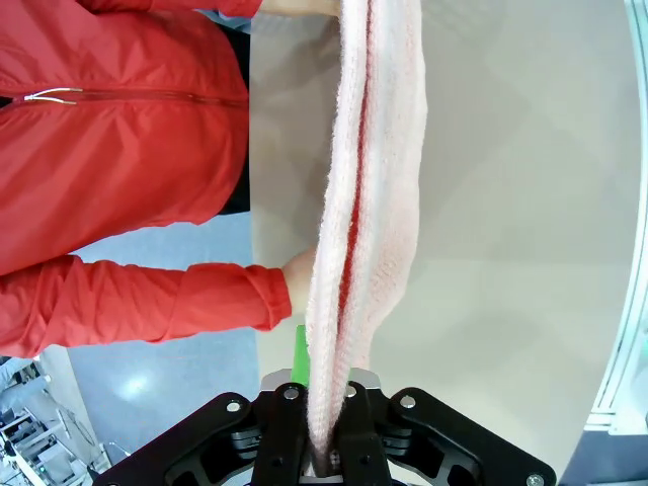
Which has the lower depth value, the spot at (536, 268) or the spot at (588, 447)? spot at (536, 268)
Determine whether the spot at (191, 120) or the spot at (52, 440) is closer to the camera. spot at (191, 120)
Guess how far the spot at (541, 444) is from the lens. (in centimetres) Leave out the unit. 48.3
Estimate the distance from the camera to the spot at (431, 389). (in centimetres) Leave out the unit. 54.1
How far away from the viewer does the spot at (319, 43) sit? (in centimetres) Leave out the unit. 50.1
